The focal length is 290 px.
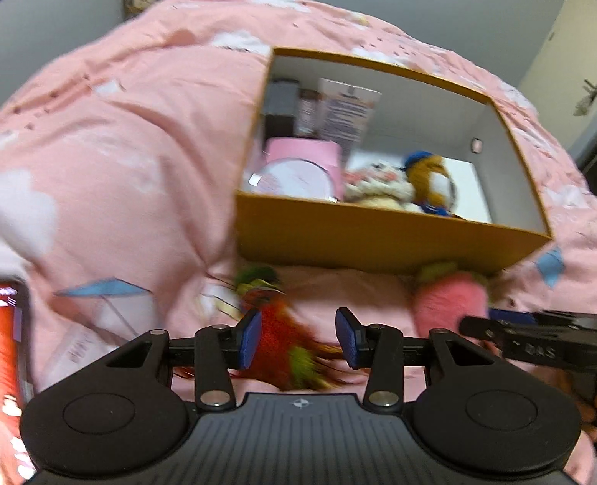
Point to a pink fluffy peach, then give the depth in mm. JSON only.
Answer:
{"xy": [449, 301], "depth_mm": 231}

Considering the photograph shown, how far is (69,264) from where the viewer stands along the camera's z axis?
12.5 cm

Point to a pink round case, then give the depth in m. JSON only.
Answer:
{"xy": [299, 171], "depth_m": 0.246}

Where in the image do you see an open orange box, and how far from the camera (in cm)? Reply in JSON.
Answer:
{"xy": [376, 236], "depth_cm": 22.1}

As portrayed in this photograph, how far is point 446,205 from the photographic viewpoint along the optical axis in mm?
264

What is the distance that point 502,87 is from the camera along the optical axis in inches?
34.12

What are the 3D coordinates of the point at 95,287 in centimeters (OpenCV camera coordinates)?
(-12.1, 2.6, 13.8)

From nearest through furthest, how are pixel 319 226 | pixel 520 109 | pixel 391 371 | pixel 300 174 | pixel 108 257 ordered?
pixel 391 371
pixel 108 257
pixel 319 226
pixel 300 174
pixel 520 109

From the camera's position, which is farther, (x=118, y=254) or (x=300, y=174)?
(x=300, y=174)

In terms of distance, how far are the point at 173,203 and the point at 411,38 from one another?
4.179ft

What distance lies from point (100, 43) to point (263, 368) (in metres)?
0.65

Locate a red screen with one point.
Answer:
(7, 355)

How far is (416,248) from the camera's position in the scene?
234mm

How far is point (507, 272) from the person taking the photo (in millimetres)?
270

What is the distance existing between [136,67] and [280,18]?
319mm

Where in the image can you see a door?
(568, 67)

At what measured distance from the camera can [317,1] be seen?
4.886 ft

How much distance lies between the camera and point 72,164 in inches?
5.39

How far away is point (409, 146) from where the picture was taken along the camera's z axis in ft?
1.23

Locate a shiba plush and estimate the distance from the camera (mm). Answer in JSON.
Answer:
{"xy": [429, 178], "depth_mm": 268}

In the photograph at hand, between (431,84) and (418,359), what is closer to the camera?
(418,359)

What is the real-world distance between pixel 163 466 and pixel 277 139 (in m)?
0.29

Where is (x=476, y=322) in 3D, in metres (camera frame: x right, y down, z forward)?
(0.148, 0.066, 0.199)
